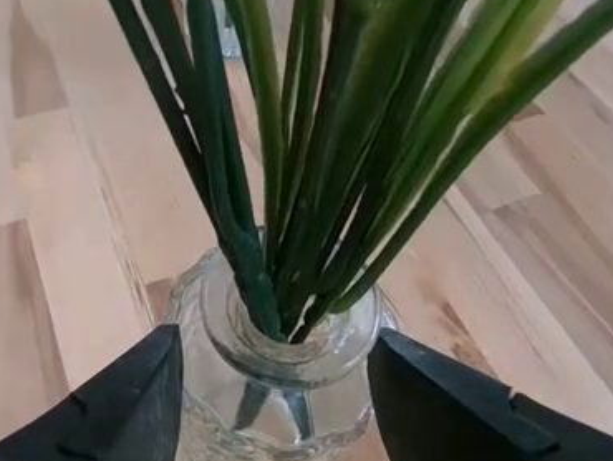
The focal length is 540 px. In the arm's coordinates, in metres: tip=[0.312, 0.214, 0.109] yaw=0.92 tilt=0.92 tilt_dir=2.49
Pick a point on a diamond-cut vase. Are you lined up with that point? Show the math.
Diamond-cut vase: at (265, 395)
Spot straight below the gripper: (284, 345)
Error right in the picture ≈ -0.004 m
Error up in the picture ≈ -0.008 m
Picture right, in the arm's axes = (cos(yaw), sin(yaw)) = (cos(0.92), sin(0.92)) = (0.606, 0.796)
Picture up, in the arm's axes = (-sin(yaw), cos(yaw)) = (-0.796, 0.606)
Move = error right · picture right + error up · picture up = -0.004 · (0.606, 0.796) + (-0.008) · (-0.796, 0.606) = (0.004, -0.008) m
New position = tip + move = (0.312, 0.214) + (0.004, -0.008) = (0.316, 0.206) m
Distance to move = √(0.004² + (-0.008)²) = 0.009 m
Lined up (within 0.02 m)? 0.009 < 0.02, so yes
